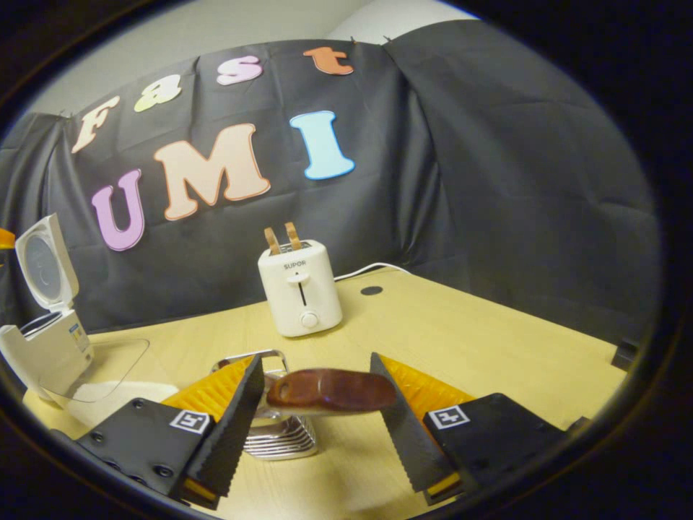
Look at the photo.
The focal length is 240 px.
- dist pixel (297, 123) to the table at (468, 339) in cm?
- about 78.8 cm
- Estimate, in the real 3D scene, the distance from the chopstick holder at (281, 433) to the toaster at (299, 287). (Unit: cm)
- about 24.0 cm
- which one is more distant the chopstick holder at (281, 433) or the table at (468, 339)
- the table
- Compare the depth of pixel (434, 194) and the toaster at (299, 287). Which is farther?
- pixel (434, 194)
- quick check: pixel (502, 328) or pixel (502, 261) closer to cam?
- pixel (502, 328)
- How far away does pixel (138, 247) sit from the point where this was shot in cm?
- about 51.9 cm
